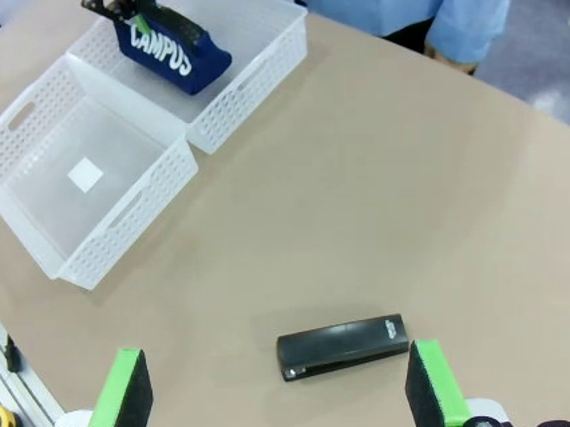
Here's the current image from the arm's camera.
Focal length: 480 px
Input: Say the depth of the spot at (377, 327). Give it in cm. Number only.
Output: 40.8
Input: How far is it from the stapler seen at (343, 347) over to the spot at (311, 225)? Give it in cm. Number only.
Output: 14.8
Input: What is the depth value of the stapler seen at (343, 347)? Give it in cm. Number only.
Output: 40.2
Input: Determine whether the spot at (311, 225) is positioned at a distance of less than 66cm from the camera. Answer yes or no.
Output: Yes
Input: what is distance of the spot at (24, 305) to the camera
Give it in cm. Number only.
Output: 53.8
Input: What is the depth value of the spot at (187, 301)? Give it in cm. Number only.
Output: 49.6
